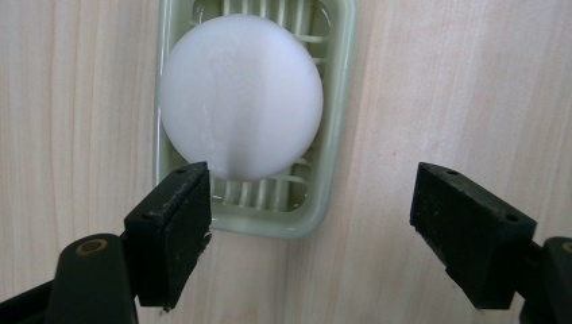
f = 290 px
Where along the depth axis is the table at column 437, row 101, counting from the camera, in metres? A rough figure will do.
0.15 metres
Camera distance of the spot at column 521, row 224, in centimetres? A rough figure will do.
6 centimetres
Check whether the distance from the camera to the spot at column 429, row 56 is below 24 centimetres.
Yes
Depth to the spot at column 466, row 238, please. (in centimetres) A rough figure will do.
7 centimetres
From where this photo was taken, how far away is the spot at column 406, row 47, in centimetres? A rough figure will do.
15 centimetres
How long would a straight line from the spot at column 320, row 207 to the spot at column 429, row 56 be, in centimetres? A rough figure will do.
10 centimetres
